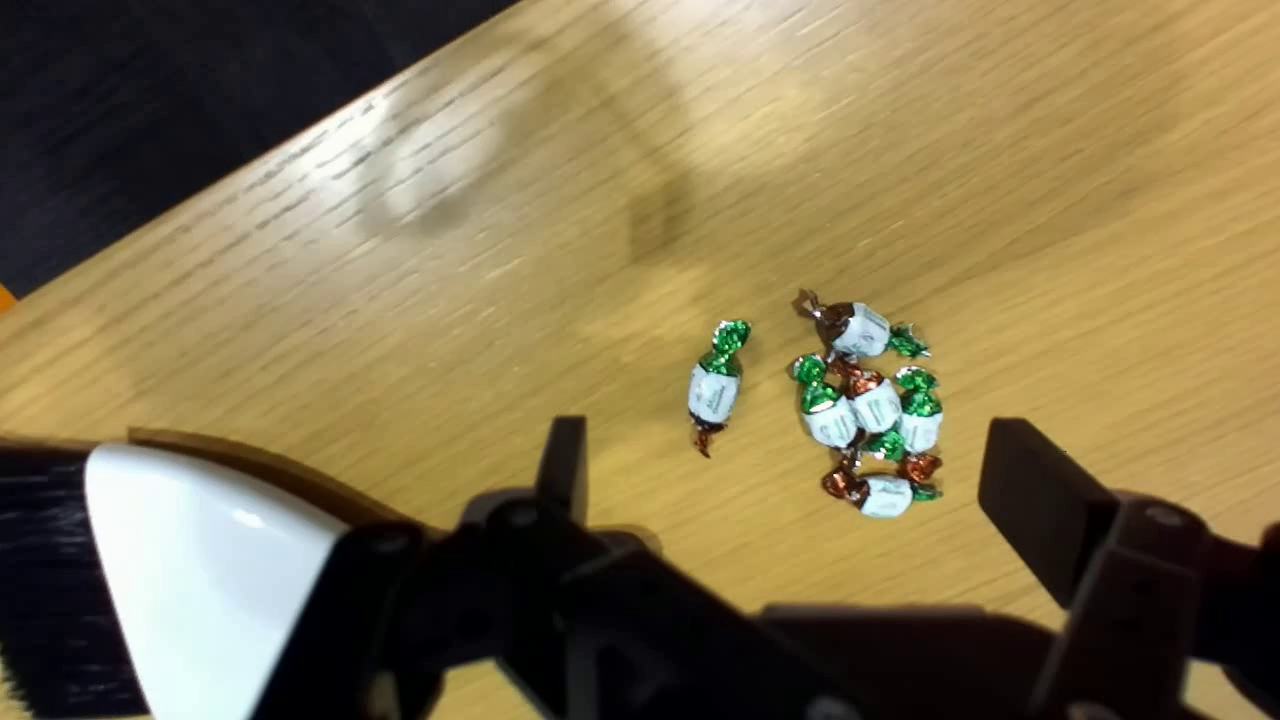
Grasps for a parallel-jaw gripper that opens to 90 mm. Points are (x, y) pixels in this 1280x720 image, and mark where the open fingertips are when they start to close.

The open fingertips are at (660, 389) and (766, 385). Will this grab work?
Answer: Yes

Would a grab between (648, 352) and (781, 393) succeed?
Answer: Yes

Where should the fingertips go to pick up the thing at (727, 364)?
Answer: [[664, 383], [759, 392]]

